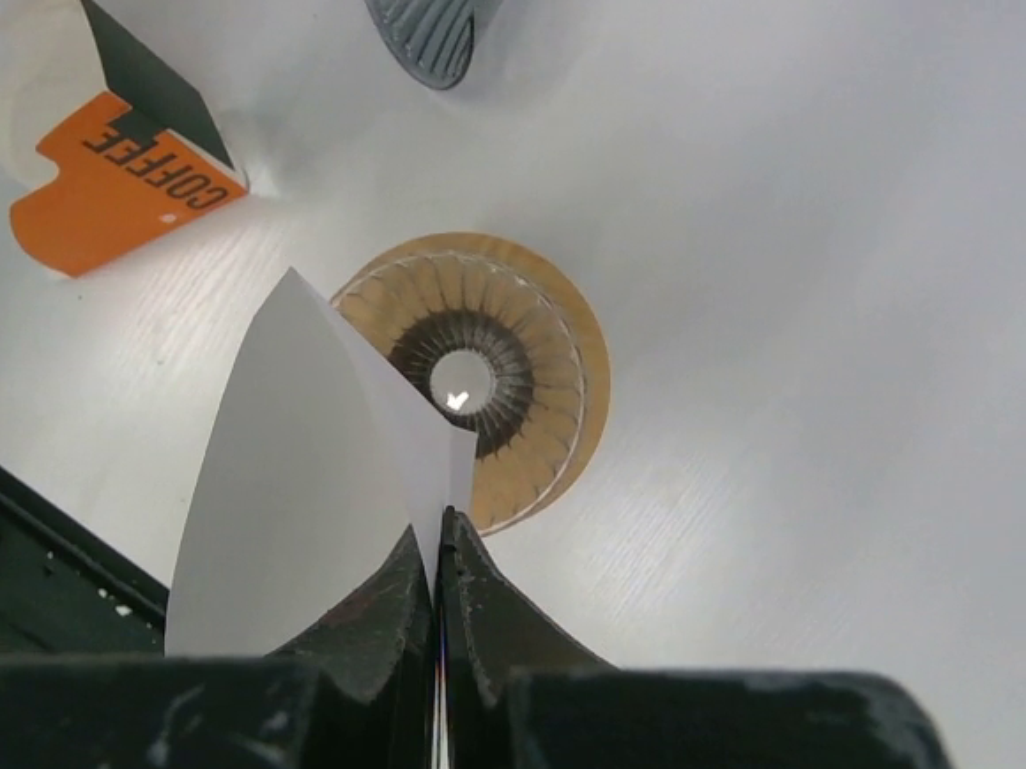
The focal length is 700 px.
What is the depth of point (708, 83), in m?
0.380
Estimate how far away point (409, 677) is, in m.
0.066
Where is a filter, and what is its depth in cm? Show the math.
Pixel: (469, 313)
Endpoints: (419, 239), (573, 479)
Size in pixels = sqrt((573 - 419)**2 + (479 - 239)**2) = 285 px
Real size ~ 11.1 cm
Distance = focal length * real size / size in pixels = 700 * 11.1 / 285 = 27.3 cm
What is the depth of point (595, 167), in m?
0.393
